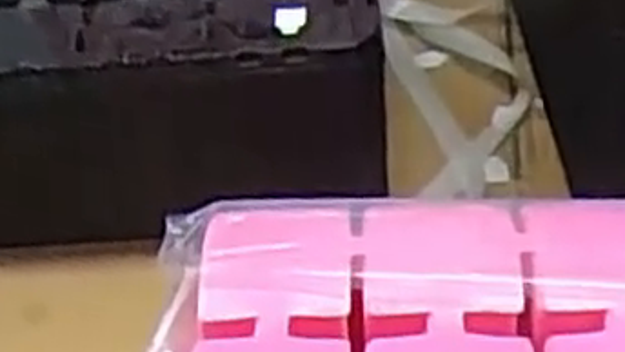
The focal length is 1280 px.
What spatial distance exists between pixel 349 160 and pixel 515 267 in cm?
18.3

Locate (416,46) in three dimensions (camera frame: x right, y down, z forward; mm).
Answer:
(77, -96, 963)

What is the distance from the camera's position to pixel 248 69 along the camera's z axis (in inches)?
29.23

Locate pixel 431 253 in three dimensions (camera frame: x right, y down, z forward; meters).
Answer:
(0.058, 0.038, 0.634)

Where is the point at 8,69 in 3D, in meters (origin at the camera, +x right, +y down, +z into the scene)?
(-0.179, -0.063, 0.745)

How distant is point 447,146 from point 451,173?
1.32 inches

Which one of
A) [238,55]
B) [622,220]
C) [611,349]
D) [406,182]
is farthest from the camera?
[406,182]

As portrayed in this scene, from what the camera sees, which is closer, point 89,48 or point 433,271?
point 433,271

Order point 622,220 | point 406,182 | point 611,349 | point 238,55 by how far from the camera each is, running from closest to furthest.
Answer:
point 611,349 → point 622,220 → point 238,55 → point 406,182

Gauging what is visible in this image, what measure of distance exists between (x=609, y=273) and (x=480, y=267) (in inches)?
2.36

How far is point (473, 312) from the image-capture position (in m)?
0.608

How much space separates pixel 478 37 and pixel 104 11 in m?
0.299

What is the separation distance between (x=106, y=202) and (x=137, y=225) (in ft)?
0.076

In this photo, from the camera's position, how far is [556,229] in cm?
64.4

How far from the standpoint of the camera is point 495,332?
0.602 metres

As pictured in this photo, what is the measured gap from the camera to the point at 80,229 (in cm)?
76.9

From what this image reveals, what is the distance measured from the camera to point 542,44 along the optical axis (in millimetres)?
917

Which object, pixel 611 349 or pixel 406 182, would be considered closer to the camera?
pixel 611 349

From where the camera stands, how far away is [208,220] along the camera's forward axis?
66.4 centimetres

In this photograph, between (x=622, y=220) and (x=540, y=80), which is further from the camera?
(x=540, y=80)

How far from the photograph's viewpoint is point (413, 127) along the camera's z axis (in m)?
0.901

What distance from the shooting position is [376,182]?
80.7 cm

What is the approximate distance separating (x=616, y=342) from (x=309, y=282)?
0.145 meters
